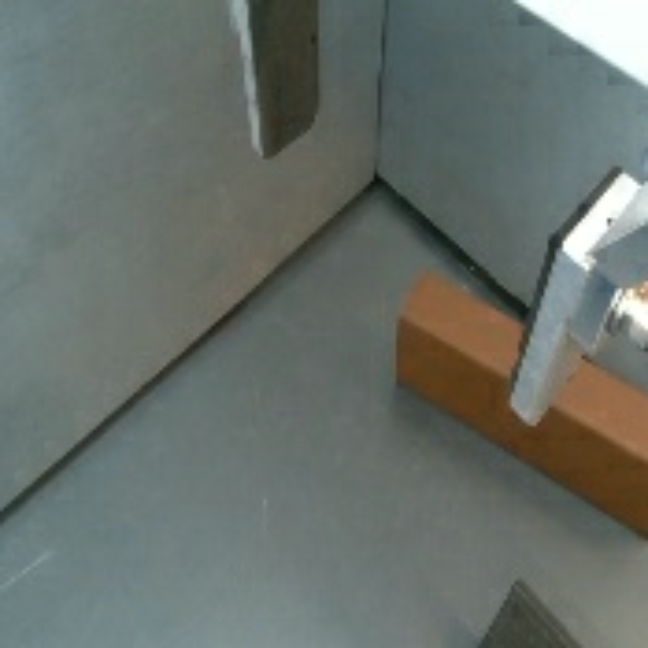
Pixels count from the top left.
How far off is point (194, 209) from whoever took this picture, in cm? 34.9 cm
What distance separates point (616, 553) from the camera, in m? 0.282 m
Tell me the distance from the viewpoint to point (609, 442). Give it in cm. 26.3 cm
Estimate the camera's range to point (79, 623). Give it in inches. 11.2 in
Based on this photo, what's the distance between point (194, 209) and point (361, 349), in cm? 11.7 cm
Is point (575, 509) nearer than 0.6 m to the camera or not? Yep
